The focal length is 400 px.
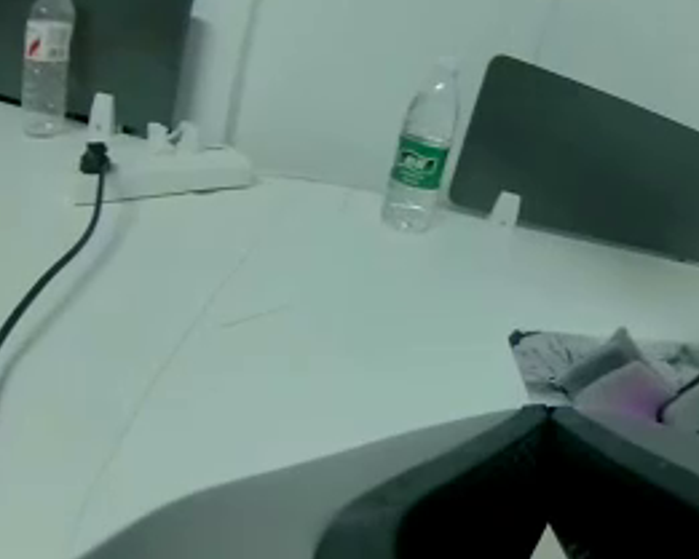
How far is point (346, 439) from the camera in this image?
254 mm

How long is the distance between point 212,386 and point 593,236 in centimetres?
59.0

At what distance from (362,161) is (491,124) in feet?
0.81

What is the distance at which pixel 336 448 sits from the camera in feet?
0.82

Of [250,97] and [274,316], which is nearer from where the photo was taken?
[274,316]

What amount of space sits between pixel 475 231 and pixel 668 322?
30.0 centimetres

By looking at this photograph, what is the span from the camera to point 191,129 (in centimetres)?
54.1

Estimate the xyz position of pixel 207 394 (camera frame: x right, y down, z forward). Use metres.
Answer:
(-0.091, 0.071, 0.274)

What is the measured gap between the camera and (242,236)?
1.474 ft

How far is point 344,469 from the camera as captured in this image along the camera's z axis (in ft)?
0.28

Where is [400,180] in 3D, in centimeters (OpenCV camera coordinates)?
(5.7, -11.9, 48.9)

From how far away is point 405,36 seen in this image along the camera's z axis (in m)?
0.58

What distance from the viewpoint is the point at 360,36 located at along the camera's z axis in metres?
0.59

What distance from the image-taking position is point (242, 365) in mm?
299

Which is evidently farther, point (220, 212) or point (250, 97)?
point (250, 97)

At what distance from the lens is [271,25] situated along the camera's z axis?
0.61 m

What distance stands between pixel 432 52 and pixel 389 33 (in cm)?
7.5

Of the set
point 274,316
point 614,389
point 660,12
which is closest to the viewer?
point 614,389

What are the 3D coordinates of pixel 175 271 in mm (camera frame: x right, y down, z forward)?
(-152, -4, 380)

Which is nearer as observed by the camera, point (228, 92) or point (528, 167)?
point (528, 167)

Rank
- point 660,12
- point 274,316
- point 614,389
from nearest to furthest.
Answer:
point 614,389, point 274,316, point 660,12

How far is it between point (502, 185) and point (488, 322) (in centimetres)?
28.2

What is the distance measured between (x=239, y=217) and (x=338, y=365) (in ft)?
0.81
